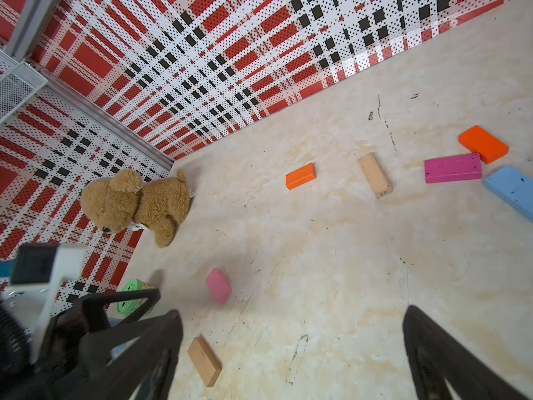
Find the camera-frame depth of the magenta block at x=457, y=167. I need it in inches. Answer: 11.4 in
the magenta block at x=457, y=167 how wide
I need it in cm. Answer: 3.1 cm
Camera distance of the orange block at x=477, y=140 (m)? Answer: 0.294 m
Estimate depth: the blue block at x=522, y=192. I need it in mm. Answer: 242 mm
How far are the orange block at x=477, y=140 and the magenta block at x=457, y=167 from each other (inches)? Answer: 1.8 in
